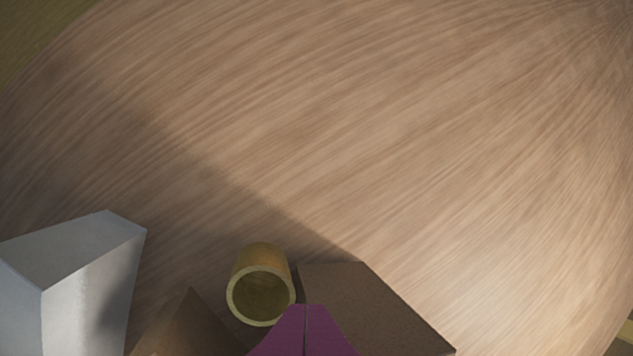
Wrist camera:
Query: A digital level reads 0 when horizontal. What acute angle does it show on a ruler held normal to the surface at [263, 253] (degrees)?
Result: around 1°
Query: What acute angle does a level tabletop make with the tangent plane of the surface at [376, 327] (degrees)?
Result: around 90°
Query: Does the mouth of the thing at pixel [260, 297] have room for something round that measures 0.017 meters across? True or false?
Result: true
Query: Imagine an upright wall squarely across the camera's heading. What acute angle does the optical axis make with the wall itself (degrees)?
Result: around 10°
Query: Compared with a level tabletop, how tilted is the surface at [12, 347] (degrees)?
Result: around 0°
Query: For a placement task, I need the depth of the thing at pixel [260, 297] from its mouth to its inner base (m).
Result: around 0.046 meters
